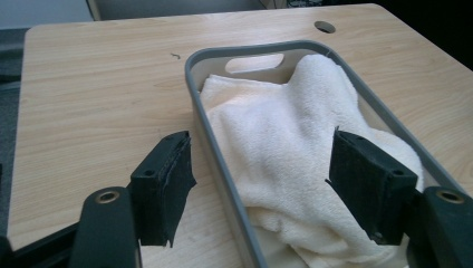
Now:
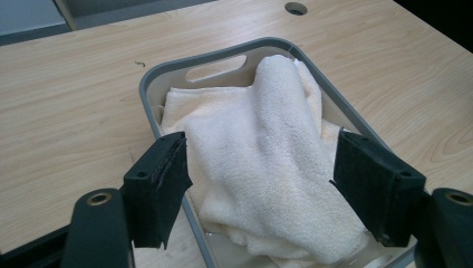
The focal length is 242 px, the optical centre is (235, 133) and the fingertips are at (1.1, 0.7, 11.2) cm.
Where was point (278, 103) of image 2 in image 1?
[323, 93]
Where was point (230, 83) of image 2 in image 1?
[266, 79]
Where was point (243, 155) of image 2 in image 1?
[286, 138]
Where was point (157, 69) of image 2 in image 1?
[203, 53]
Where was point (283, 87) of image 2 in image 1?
[328, 80]
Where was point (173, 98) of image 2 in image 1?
[211, 84]
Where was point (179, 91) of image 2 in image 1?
[218, 78]
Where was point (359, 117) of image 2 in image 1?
[398, 122]
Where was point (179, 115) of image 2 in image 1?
[214, 102]
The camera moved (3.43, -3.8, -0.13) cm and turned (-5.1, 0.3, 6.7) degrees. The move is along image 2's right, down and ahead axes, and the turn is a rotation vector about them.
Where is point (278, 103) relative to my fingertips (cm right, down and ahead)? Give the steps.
Match in image 1: (323, 93)
Lens distortion: small
Corrected for the turn = (323, 93) rotated by (5.1, -0.3, -6.7) degrees = (317, 60)
Disparity in y = 60 - 103 = -43 px
Pixels from centre = 60 - 133 = -73 px
Depth = (focal length * move down - pixels from centre * move ahead) / disparity = (242 * (-3.8) - (-73) * (-0.13)) / (-43) = (-919.6 - 9.49) / (-43) = -929.09 / (-43) = 21.6 cm
Right of the camera = (x - centre x) * depth / focal length = (278 - 235) * 21.6 / 242 = 3.8 cm
Down from the camera = (y - centre y) * depth / focal length = (103 - 133) * 21.6 / 242 = -2.7 cm
Offset = (right, down, depth) - fingertips = (3.8, -2.7, 21.6) - (1.1, 0.7, 11.2) = (2.7, -3.4, 10.4) cm
If I closed now, would that point be between the fingertips? no
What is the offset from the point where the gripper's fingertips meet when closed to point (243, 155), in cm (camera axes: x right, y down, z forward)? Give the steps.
Match in image 1: (286, 138)
Lens distortion: small
Corrected for the turn = (286, 138) rotated by (5.1, -0.3, -6.7) degrees = (284, 111)
Disparity in y = 111 - 155 = -44 px
Pixels from centre = 111 - 133 = -22 px
Depth = (focal length * move down - pixels from centre * move ahead) / disparity = (242 * (-3.8) - (-22) * (-0.13)) / (-44) = (-919.6 - 2.86) / (-44) = -922.46 / (-44) = 21.0 cm
Right of the camera = (x - centre x) * depth / focal length = (243 - 235) * 21.0 / 242 = 0.7 cm
Down from the camera = (y - centre y) * depth / focal length = (155 - 133) * 21.0 / 242 = 1.9 cm
Offset = (right, down, depth) - fingertips = (0.7, 1.9, 21.0) - (1.1, 0.7, 11.2) = (-0.4, 1.2, 9.8) cm
If I closed now, would that point be between the fingertips? no
